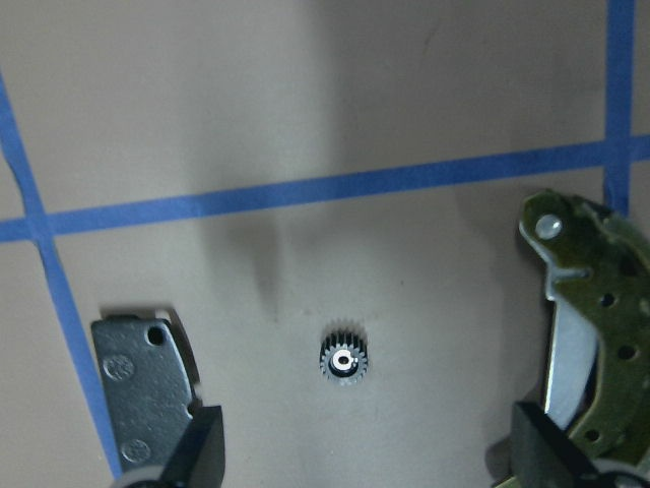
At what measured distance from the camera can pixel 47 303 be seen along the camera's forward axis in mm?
218

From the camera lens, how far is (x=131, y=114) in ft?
0.628

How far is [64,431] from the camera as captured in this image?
0.238 metres

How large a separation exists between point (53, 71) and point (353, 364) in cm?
17.6

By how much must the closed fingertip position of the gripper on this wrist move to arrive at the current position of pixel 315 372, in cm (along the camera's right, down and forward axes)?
(-1.8, 0.2, 6.1)

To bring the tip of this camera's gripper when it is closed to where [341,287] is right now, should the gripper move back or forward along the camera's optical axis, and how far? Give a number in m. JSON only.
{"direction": "forward", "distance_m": 0.048}

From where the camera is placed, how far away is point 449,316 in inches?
8.27

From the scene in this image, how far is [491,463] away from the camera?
0.231 meters

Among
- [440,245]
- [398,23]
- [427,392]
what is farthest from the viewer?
[427,392]

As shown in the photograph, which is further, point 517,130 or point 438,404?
point 438,404

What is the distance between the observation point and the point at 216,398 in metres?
0.228

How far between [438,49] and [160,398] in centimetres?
19.2

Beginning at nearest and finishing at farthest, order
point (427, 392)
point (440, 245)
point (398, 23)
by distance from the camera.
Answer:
point (398, 23), point (440, 245), point (427, 392)

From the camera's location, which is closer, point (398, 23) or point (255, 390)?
point (398, 23)

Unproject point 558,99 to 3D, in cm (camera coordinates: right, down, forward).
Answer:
(8.9, -5.7, 18.2)

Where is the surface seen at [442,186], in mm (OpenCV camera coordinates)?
(47, -24, 194)

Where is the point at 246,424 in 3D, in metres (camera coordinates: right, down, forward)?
(-0.040, 0.088, 0.232)

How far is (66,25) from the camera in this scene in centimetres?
18.3

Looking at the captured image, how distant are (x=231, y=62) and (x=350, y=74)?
0.047m

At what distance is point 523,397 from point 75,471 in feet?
0.752

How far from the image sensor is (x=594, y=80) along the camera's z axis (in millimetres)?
179

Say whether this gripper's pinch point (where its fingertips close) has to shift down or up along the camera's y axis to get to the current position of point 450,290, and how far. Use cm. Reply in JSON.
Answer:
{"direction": "up", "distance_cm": 3.8}

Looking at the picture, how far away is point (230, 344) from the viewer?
0.720 feet

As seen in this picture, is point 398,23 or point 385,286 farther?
point 385,286

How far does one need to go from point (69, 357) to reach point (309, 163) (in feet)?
0.488

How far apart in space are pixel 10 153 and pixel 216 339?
119 mm

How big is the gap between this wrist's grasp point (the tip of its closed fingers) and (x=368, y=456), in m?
0.088
